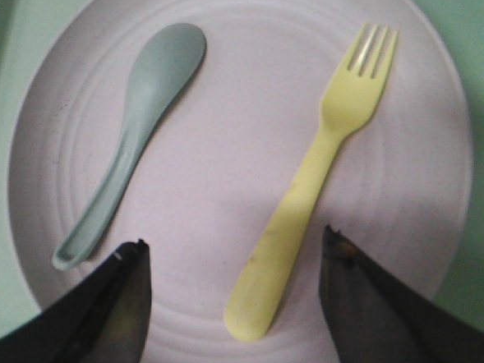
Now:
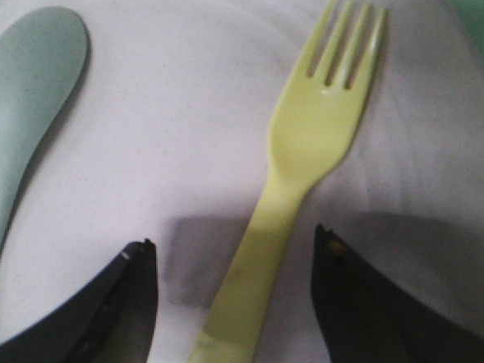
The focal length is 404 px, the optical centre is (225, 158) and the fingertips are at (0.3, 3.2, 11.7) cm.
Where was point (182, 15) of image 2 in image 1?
[267, 31]
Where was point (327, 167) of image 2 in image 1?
[358, 125]
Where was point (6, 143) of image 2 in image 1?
[149, 100]
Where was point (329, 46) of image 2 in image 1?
[362, 52]
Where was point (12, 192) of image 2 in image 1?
[147, 132]
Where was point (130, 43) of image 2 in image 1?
[232, 47]
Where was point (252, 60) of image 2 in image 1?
[312, 60]
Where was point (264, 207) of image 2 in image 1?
[314, 146]
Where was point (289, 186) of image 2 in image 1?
[332, 134]
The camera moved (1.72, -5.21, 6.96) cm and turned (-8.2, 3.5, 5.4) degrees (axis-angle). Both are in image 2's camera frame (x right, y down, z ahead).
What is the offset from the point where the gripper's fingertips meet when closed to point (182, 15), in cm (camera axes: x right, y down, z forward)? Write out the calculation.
Match in image 1: (267, 31)
Lens distortion: small
Corrected for the turn = (267, 31) rotated by (8.2, -3.5, -5.4) degrees = (228, -38)
Disparity in y = -38 - 15 = -53 px
Pixels from centre = -38 - 158 = -196 px
Depth = (focal length × move down - pixels from centre × move ahead) / disparity = (404 × (-5.21) - (-196) × 6.96) / (-53) = (-2104.84 - (-1364.16)) / (-53) = -740.68 / (-53) = 14.0 cm
Right of the camera = (x - centre x) × depth / focal length = (182 - 225) × 14.0 / 404 = -1.5 cm
Down from the camera = (y - centre y) × depth / focal length = (15 - 158) × 14.0 / 404 = -5.0 cm
Offset = (right, down, depth) - fingertips = (-1.5, -5.0, 14.0) - (0.3, 3.2, 11.7) = (-1.8, -8.2, 2.3) cm
Between the fingers? no
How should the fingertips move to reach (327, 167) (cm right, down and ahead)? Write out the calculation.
Match in image 1: (358, 125)
Lens distortion: small
Corrected for the turn = (358, 125) rotated by (8.2, -3.5, -5.4) degrees = (328, 55)
Disparity in y = 55 - 167 = -112 px
Pixels from centre = 55 - 158 = -103 px
Depth = (focal length × move down - pixels from centre × move ahead) / disparity = (404 × (-5.21) - (-103) × 6.96) / (-112) = (-2104.84 - (-716.88)) / (-112) = -1387.96 / (-112) = 12.4 cm
Right of the camera = (x - centre x) × depth / focal length = (327 - 225) × 12.4 / 404 = 3.1 cm
Down from the camera = (y - centre y) × depth / focal length = (167 - 158) × 12.4 / 404 = 0.3 cm
Offset = (right, down, depth) - fingertips = (3.1, 0.3, 12.4) - (0.3, 3.2, 11.7) = (2.8, -2.9, 0.7) cm
Between the fingers? no
